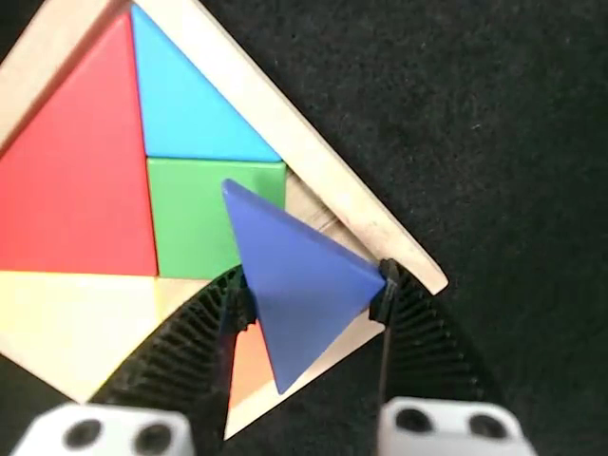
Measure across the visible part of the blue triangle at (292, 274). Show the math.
Physical span ≈ 3.0 cm
Endpoints: (250, 287), (358, 256)
Span in the image = √((358 - 250)² + (287 - 256)²) = 112 px
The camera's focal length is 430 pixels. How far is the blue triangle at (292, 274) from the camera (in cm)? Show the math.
Distance = focal length × physical span / span in the image = 430 × 3.0 / 112 = 11.5 cm
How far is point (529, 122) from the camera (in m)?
0.119
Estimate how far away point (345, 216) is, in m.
0.122
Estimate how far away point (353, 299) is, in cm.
11.4
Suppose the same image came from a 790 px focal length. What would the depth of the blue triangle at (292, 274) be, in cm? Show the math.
Distance = focal length × physical span / span in the image = 790 × 3.0 / 112 = 21.2 cm
